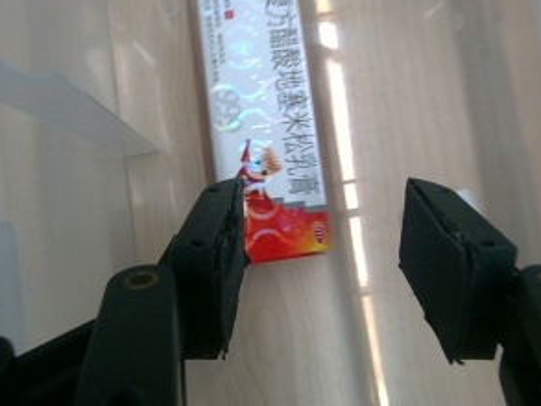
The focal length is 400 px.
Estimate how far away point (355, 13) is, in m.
0.190
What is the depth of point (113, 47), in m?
0.179
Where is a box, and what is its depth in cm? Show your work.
Pixel: (263, 124)
Edges: (208, 115), (311, 101)
Span in pixels = √((311 − 208)² + (115 − 101)²) = 104 px
Real span ≈ 4.0 cm
Depth = focal length × real span / span in pixels = 400 × 4.0 / 104 = 15.4 cm
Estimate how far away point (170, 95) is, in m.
0.180
